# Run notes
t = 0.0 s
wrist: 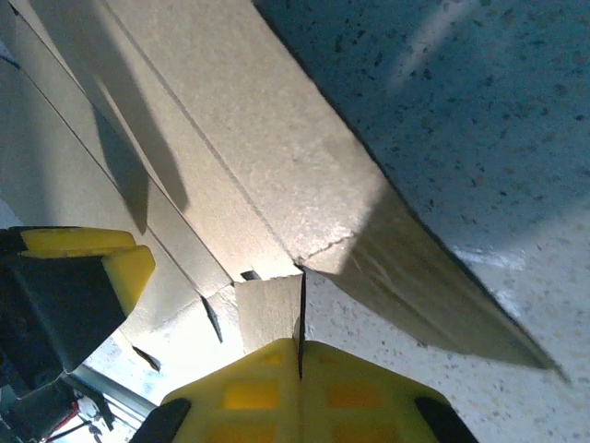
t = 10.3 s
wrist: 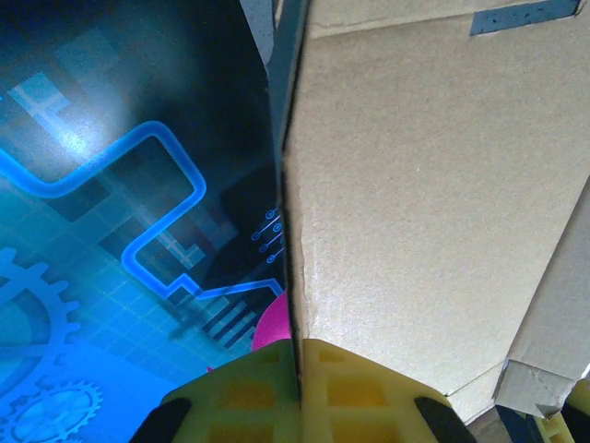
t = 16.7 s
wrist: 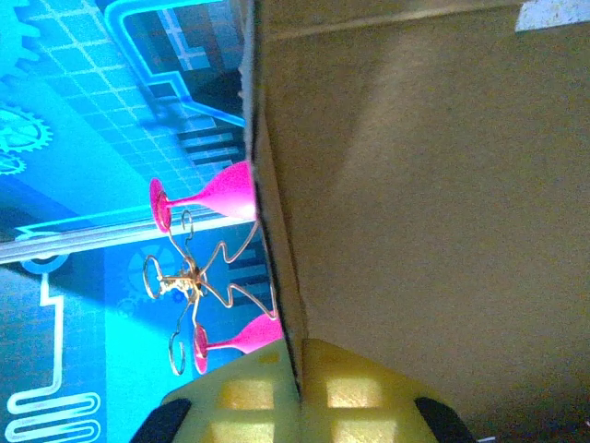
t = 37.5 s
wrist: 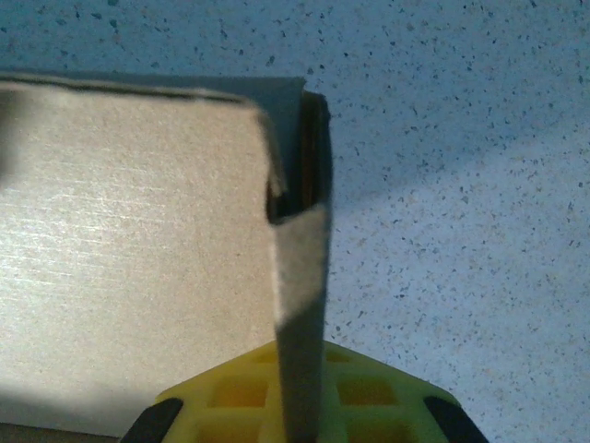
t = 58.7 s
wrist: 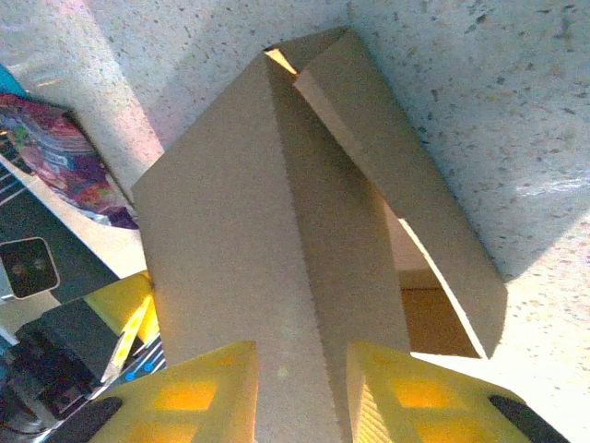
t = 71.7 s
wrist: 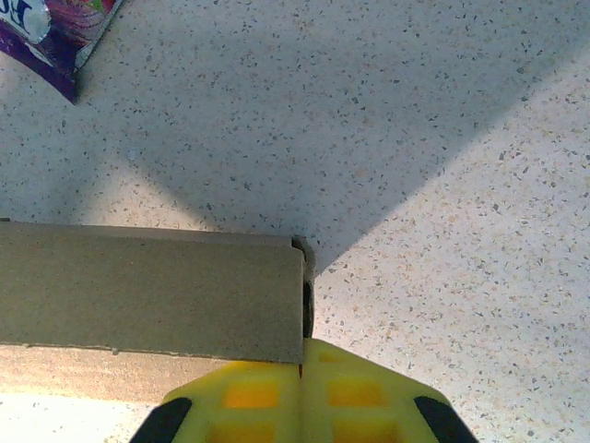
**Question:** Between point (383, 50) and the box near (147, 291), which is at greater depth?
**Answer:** Point (383, 50).

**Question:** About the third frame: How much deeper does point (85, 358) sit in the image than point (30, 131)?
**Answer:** 28.4cm.

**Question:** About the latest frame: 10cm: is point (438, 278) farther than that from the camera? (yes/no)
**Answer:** Yes.

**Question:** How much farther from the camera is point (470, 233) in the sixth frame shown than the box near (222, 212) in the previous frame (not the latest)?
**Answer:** 7.4cm.

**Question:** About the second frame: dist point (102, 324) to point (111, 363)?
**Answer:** 8.4cm.

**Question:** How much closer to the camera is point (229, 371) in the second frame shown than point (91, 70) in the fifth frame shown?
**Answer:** 18.3cm.

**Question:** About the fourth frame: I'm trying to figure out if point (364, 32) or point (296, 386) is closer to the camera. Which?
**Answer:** Point (296, 386).

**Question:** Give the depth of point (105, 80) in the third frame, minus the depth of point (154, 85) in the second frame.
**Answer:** 6.4cm.

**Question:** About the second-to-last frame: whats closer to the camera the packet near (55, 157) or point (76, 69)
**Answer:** Point (76, 69).

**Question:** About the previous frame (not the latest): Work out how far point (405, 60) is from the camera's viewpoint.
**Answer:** 12.9cm.

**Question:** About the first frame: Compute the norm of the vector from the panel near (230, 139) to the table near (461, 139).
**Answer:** 10.4cm.

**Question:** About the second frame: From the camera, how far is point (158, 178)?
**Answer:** 43.6cm.

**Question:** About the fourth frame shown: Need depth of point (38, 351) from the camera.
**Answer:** 13.3cm.

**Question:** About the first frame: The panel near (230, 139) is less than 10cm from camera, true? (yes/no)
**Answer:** No.

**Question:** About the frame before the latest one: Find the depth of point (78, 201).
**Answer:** 37.3cm.

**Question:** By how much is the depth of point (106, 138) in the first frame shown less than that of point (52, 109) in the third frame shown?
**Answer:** 24.8cm.

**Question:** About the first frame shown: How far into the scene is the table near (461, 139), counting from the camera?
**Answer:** 12.3cm.

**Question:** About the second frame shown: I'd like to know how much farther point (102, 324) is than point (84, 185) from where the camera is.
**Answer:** 10.6cm.

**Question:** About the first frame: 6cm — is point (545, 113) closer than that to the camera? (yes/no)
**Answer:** No.

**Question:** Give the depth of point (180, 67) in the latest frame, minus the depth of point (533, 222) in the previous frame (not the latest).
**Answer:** 11.4cm.

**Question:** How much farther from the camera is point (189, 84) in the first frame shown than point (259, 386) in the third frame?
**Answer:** 10.3cm.

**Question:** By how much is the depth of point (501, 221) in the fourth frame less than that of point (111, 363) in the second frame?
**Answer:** 31.0cm.

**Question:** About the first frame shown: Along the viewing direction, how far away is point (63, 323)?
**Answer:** 16.7cm.

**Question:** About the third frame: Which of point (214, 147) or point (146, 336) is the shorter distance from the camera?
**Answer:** Point (214, 147).

